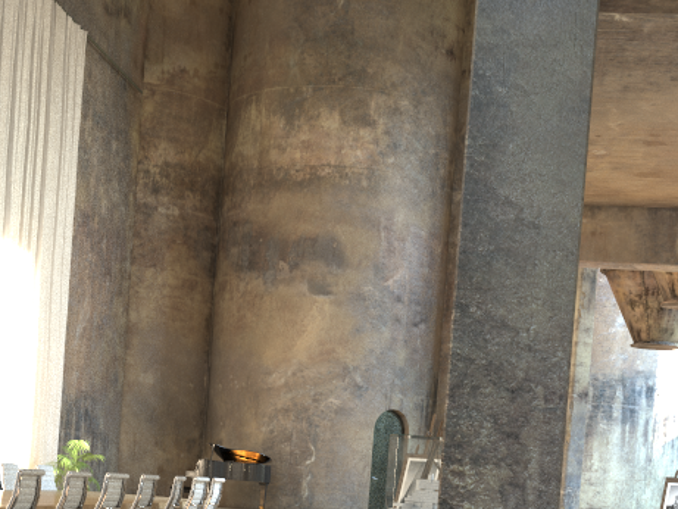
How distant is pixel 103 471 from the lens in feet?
84.9

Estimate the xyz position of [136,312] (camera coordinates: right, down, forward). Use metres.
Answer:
(-4.26, 1.21, 27.38)

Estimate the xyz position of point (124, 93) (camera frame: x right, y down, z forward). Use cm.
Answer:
(-428, -312, 2689)

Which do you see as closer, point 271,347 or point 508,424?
point 508,424

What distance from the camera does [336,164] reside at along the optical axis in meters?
27.0

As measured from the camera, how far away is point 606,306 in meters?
25.7

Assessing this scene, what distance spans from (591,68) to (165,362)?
23235mm

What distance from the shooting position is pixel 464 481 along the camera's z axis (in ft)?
15.6

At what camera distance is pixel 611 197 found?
12.3 m

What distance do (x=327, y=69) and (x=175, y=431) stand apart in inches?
317

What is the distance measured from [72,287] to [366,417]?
21.3 ft

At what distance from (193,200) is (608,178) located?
17705 mm

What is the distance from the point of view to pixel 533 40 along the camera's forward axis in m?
5.01

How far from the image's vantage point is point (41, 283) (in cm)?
2214

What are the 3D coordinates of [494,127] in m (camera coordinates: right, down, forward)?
(0.57, -0.45, 4.98)

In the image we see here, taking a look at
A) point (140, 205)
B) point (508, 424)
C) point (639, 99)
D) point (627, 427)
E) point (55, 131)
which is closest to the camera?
point (508, 424)

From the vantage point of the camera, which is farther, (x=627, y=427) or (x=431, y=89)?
(x=431, y=89)

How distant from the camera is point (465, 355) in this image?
4.84 m

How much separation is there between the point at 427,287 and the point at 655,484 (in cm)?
621

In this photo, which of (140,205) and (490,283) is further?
(140,205)

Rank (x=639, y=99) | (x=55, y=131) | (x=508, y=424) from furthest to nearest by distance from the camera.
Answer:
(x=55, y=131) → (x=639, y=99) → (x=508, y=424)

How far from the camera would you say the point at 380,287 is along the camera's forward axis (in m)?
26.8

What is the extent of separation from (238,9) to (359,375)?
8.46 meters
